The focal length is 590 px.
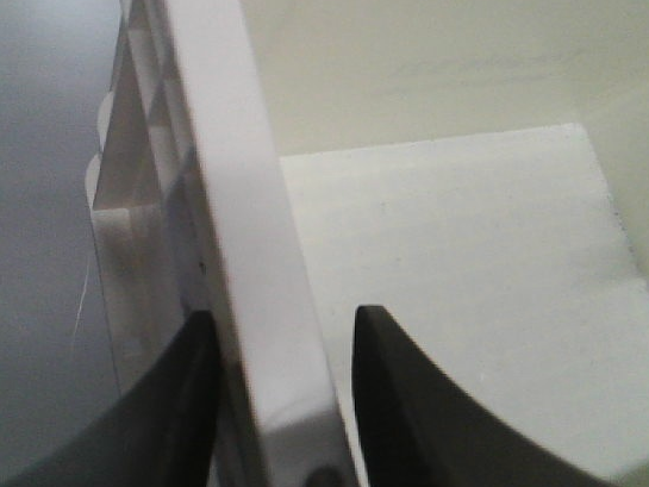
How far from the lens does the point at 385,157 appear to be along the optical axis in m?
0.379

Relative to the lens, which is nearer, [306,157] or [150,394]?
[150,394]

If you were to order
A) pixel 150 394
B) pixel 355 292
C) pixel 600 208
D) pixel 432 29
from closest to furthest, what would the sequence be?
pixel 150 394 → pixel 432 29 → pixel 355 292 → pixel 600 208

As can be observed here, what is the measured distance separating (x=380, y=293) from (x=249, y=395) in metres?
0.261

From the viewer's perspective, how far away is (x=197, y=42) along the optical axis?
105mm

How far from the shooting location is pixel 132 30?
143 millimetres

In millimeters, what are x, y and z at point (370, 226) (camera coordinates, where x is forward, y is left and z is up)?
(360, -28, 10)

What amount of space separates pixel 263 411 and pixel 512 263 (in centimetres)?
33.8

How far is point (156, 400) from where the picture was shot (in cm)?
8.2

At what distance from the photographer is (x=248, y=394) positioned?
0.093m

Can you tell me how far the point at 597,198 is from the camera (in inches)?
17.97

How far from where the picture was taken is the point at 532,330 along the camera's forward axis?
0.394 metres

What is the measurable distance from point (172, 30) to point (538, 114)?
1.193 feet

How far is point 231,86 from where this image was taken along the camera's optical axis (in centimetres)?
10.5

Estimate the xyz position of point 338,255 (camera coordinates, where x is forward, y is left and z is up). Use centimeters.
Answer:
(34.7, -0.8, -0.7)

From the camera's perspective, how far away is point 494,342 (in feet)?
1.234

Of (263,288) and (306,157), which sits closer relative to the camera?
(263,288)

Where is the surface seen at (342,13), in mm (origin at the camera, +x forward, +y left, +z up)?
(230, -7, 92)

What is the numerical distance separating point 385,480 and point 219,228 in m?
0.047

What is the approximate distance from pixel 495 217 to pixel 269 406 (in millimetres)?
340

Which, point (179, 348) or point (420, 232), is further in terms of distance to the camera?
point (420, 232)

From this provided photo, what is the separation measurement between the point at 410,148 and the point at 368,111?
68 mm

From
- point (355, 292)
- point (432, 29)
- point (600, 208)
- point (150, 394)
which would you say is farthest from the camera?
point (600, 208)
